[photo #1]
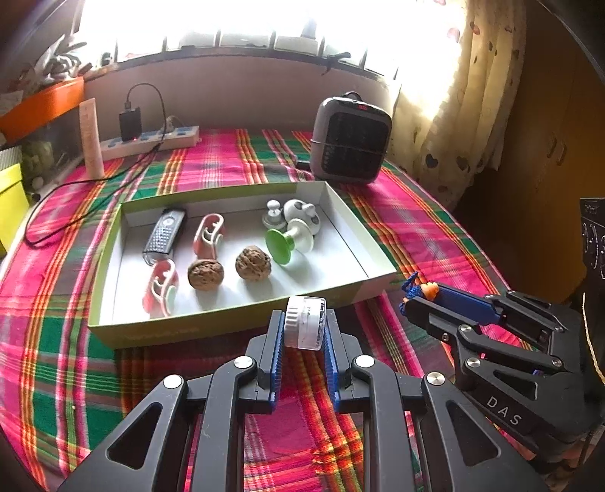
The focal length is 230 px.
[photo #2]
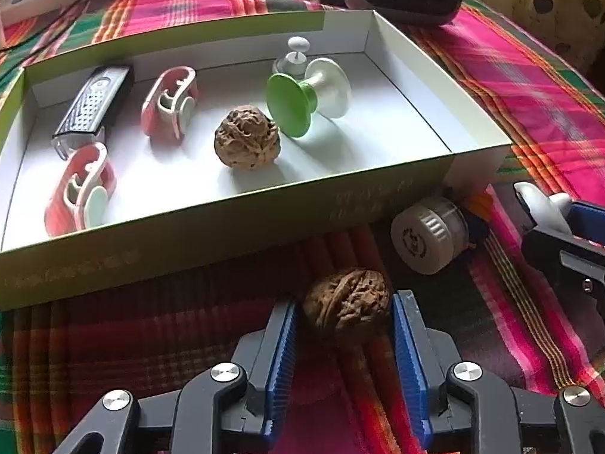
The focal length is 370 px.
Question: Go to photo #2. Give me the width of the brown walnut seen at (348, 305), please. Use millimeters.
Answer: Probably around 29 mm.

